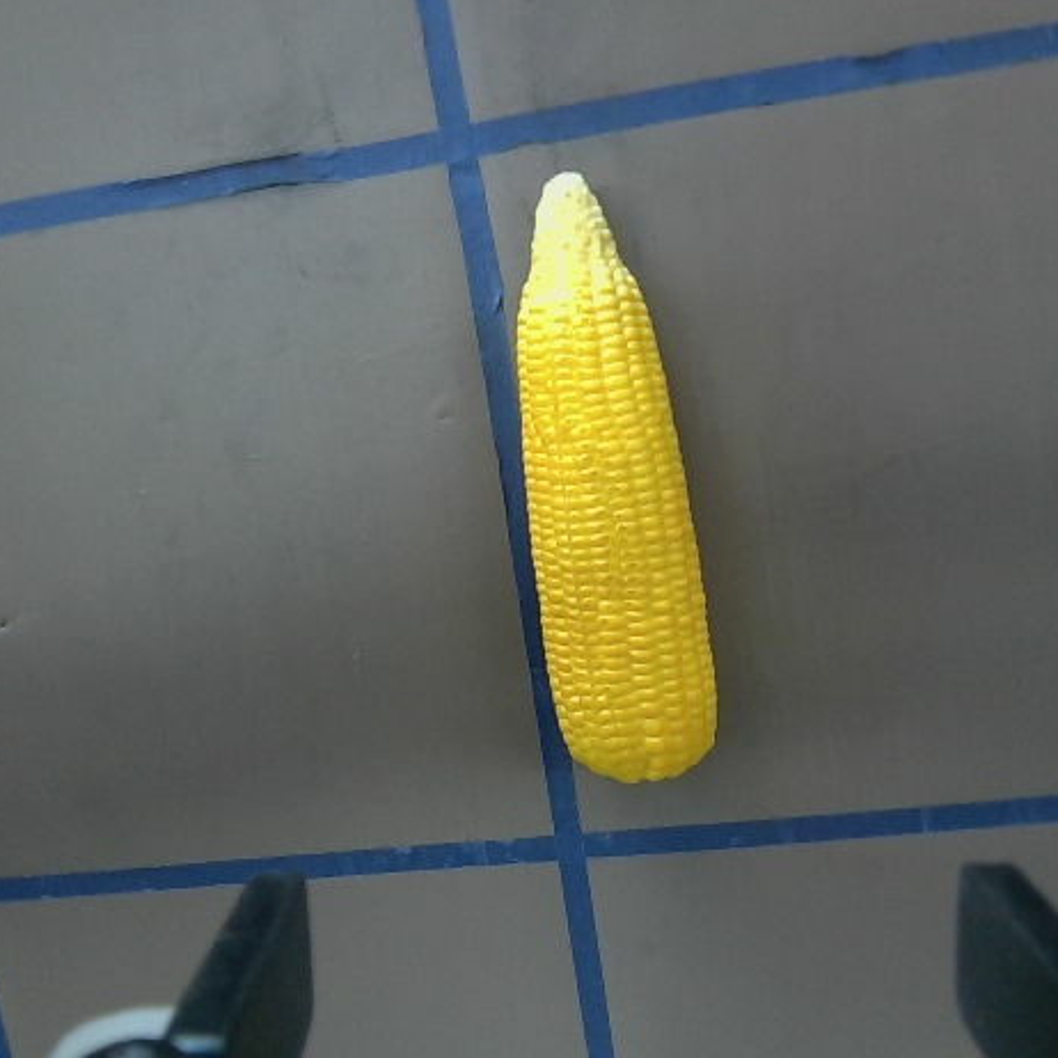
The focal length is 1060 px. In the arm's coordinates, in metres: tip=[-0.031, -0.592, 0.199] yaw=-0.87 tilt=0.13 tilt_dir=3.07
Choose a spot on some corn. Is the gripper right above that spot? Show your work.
Corn: pixel (624, 628)
Where the gripper would land: (633, 605)
Error right in the image ≈ -0.003 m
Error up in the image ≈ -0.007 m
Image right, in the arm's axes = (cos(yaw), sin(yaw)) = (cos(-0.87), sin(-0.87)) = (0.645, -0.764)
Image up, in the arm's axes = (-sin(yaw), cos(yaw)) = (0.764, 0.645)
Move = error right × image right + error up × image up = -0.003 × (0.645, -0.764) + (-0.007) × (0.764, 0.645) = (-0.007, -0.002) m
Goal = tip + move = (-0.031, -0.592) + (-0.007, -0.002) = (-0.038, -0.594) m
Distance to move = √((-0.007)² + (-0.002)²) = 0.007 m
Lined up (within 0.02 m)? 0.007 < 0.02, so yes
